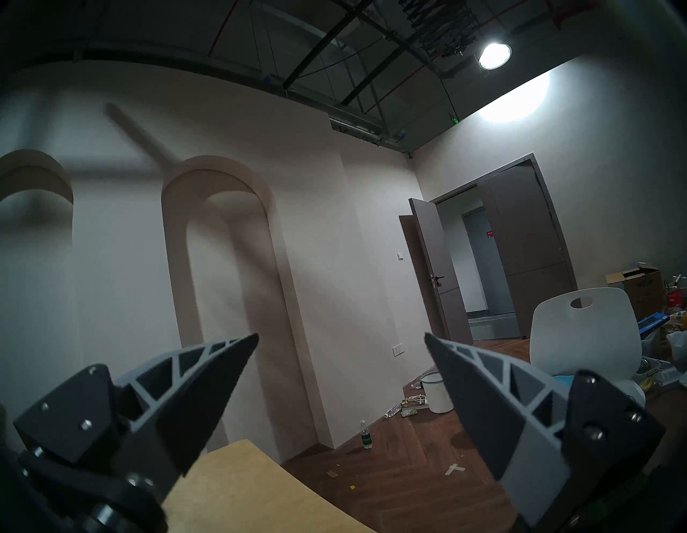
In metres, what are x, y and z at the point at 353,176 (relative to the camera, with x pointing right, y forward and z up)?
(0.156, 2.997, 1.034)

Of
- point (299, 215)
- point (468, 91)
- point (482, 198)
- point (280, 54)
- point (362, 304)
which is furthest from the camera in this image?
point (468, 91)

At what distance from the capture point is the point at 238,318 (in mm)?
1755

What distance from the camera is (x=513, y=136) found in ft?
9.70

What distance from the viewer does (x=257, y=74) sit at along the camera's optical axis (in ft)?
7.65

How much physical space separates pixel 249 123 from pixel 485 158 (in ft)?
9.68

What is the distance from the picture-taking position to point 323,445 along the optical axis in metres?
1.78

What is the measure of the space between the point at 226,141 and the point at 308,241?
972mm

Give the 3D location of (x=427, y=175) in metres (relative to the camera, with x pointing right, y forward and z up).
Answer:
(1.332, 3.891, 1.377)

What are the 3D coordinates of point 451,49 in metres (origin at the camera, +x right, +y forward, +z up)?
(0.583, 1.172, 1.127)

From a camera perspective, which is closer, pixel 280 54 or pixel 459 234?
pixel 280 54

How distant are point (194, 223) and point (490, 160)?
3.50 m

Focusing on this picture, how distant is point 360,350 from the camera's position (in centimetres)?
212.3

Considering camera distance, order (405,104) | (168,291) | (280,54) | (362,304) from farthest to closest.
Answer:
(405,104) → (280,54) → (362,304) → (168,291)

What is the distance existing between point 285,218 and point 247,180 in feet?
1.46

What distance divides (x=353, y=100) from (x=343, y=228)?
259.4 cm

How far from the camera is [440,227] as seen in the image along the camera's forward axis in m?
3.61

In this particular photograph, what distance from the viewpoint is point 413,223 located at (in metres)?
3.55

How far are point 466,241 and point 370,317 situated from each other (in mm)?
3849

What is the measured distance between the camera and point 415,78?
183.92 inches

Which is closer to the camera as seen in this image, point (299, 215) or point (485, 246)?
point (299, 215)

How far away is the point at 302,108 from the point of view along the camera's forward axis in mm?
2488

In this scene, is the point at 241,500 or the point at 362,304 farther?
the point at 362,304
